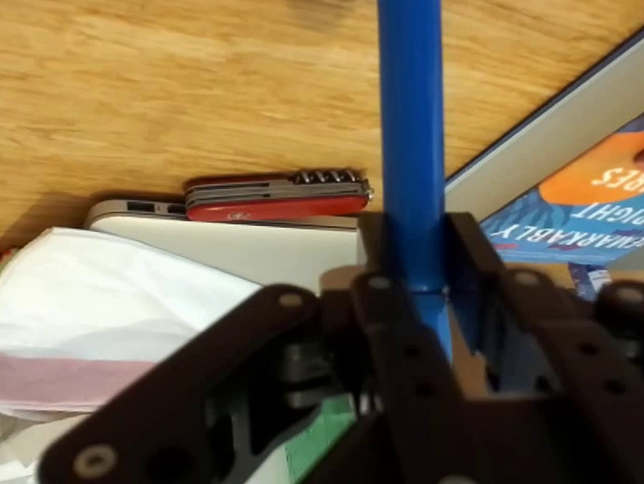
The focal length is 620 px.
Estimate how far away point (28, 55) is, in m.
0.201
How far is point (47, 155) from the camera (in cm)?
24.9
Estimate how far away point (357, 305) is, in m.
0.120
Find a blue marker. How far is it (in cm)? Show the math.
Position in the image: (411, 87)
Endpoints: (381, 122), (443, 121)
Size in the image = √((443 - 381)² + (122 - 121)²) = 62 px
Real size ≈ 1.6 cm
Distance = focal length · real size / size in the image = 620 · 1.6 / 62 = 16.0 cm
